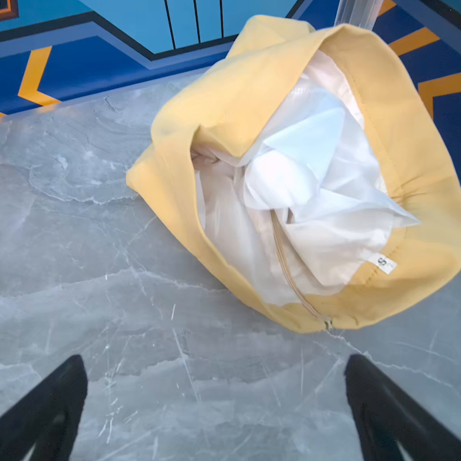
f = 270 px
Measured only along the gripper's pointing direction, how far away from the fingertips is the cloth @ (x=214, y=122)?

Approx. 0.165 m.

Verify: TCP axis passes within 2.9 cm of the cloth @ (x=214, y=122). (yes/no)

No.

